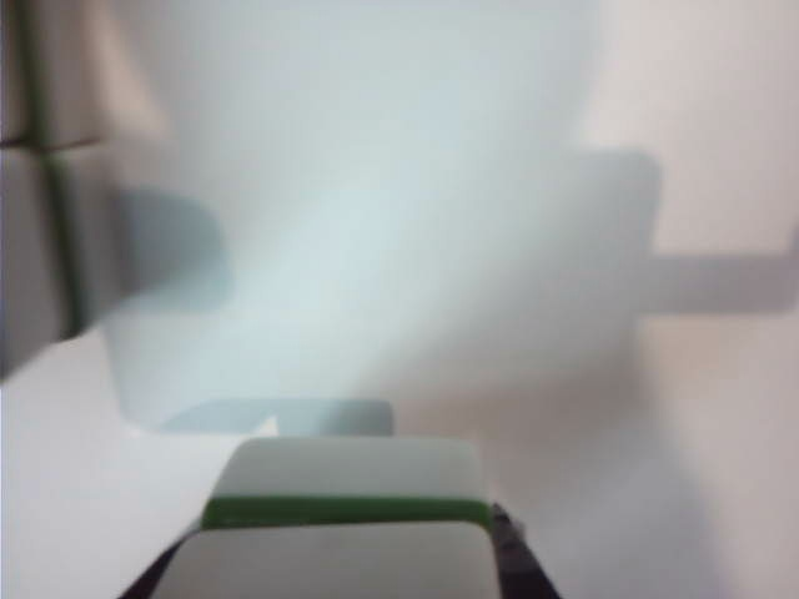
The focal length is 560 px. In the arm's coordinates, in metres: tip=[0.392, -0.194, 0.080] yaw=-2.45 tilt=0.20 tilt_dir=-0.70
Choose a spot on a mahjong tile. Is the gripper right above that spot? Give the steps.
Mahjong tile: pixel (343, 543)
Where the gripper would land: (378, 407)
Offset right in the picture ≈ 0.000 m
Offset up in the picture ≈ 0.011 m (measured in the arm's xy plane; from this camera angle, the point appears below the landing spot)
Picture right, in the arm's axes = (cos(yaw), sin(yaw)) = (cos(-2.45), sin(-2.45)) = (-0.770, -0.638)
Picture up, in the arm's axes = (-sin(yaw), cos(yaw)) = (0.638, -0.770)
Move = offset right × picture right + offset up × picture up = 0.000 × (-0.770, -0.638) + 0.011 × (0.638, -0.770) = (0.007, -0.008) m
New position = tip + move = (0.392, -0.194) + (0.007, -0.008) = (0.399, -0.202) m
Length of the move = √(0.007² + (-0.008)²) = 0.011 m
Lined up (within 0.02 m)? 0.011 < 0.02, so yes
